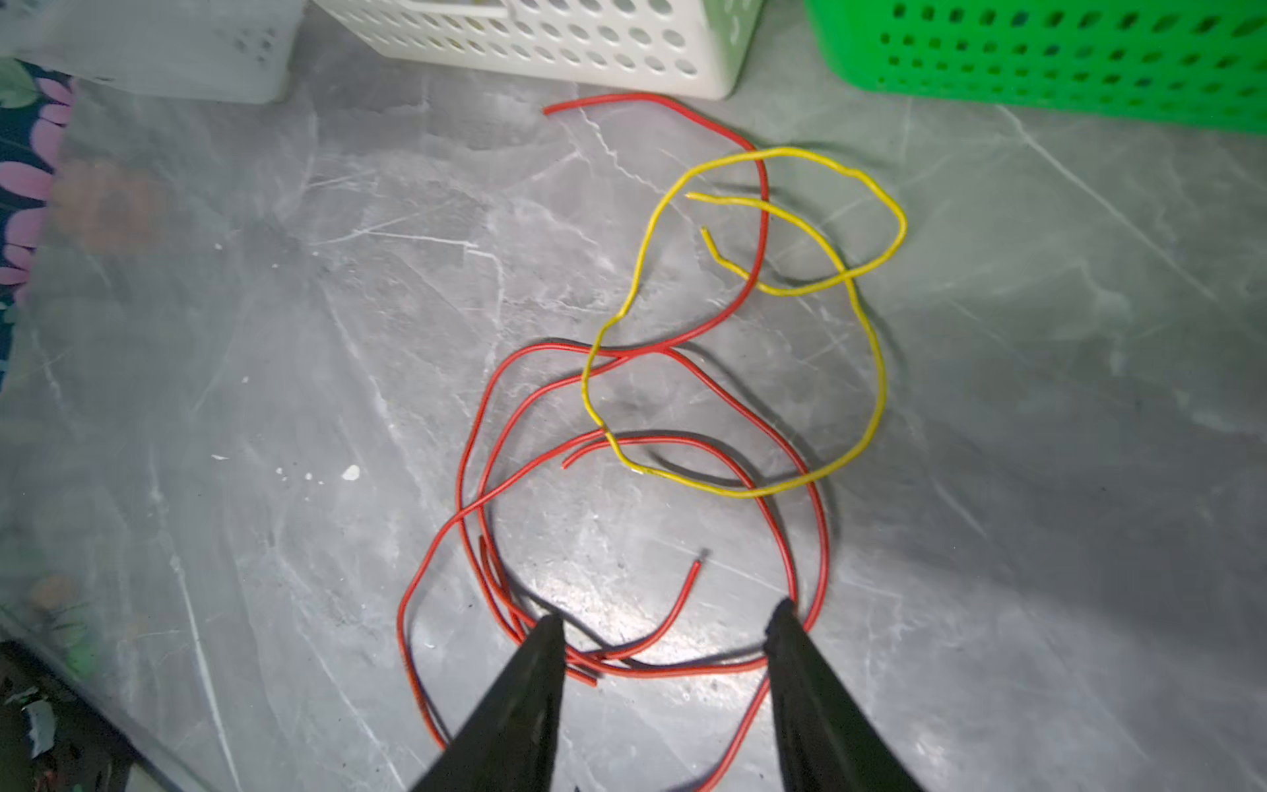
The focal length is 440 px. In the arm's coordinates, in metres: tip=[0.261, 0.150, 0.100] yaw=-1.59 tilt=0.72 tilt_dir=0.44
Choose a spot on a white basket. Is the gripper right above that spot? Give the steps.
White basket: pixel (644, 45)
Where the gripper would land: (736, 559)
Offset right in the picture ≈ -0.026 m
Offset up in the picture ≈ 0.191 m
Picture right, in the arm's axes = (cos(yaw), sin(yaw)) = (cos(-1.59), sin(-1.59)) = (-0.019, -1.000)
Picture up, in the arm's axes = (-sin(yaw), cos(yaw)) = (1.000, -0.019)
Move = offset right · picture right + offset up · picture up = -0.026 · (-0.019, -1.000) + 0.191 · (1.000, -0.019) = (0.191, 0.022) m
Goal = tip + move = (0.261, 0.150) + (0.191, 0.022) = (0.452, 0.172) m
Length of the move = √(0.191² + 0.022²) = 0.192 m
Lined up (within 0.02 m)? 0.192 ≥ 0.02, so no
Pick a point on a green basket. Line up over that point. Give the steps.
Green basket: pixel (1163, 59)
Where the gripper would land: (736, 559)
Offset right in the picture ≈ 0.125 m
Offset up in the picture ≈ 0.136 m
Picture right, in the arm's axes = (cos(yaw), sin(yaw)) = (cos(-1.59), sin(-1.59)) = (-0.019, -1.000)
Picture up, in the arm's axes = (-sin(yaw), cos(yaw)) = (1.000, -0.019)
Move = offset right · picture right + offset up · picture up = 0.125 · (-0.019, -1.000) + 0.136 · (1.000, -0.019) = (0.134, -0.128) m
Goal = tip + move = (0.261, 0.150) + (0.134, -0.128) = (0.395, 0.022) m
Length of the move = √(0.134² + (-0.128)²) = 0.185 m
Lined up before the move (within 0.02 m)? 0.185 ≥ 0.02, so no
